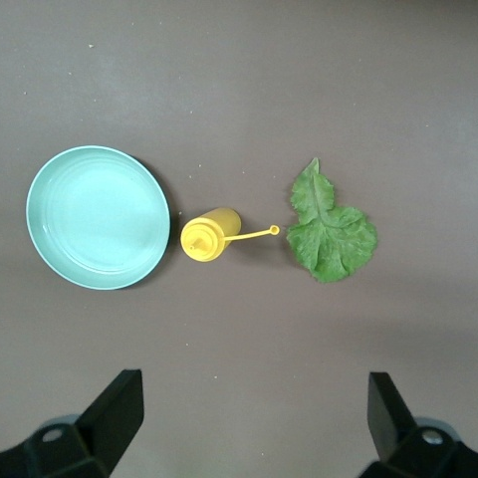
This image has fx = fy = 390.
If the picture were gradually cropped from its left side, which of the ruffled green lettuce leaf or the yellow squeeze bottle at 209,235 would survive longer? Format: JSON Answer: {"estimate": "the ruffled green lettuce leaf"}
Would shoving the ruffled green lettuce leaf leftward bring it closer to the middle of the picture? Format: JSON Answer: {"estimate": "yes"}
